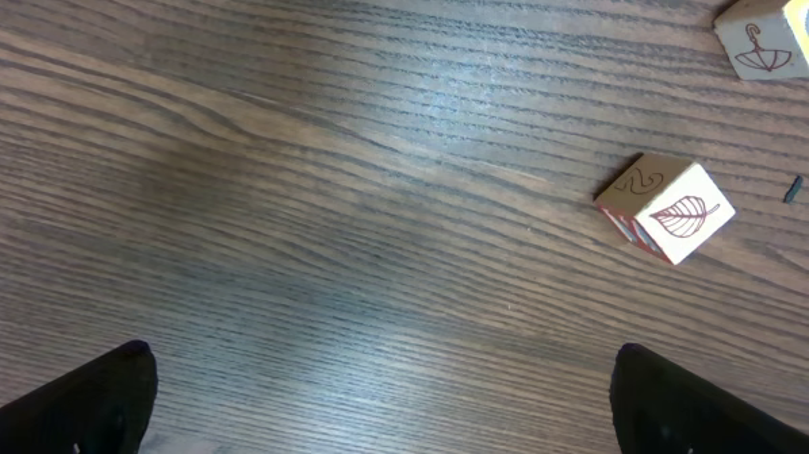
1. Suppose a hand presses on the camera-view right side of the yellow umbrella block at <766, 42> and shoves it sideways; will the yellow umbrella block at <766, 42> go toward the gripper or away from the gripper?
toward the gripper
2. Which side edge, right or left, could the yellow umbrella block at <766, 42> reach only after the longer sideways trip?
left
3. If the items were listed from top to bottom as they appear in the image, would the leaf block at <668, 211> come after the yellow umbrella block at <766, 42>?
yes
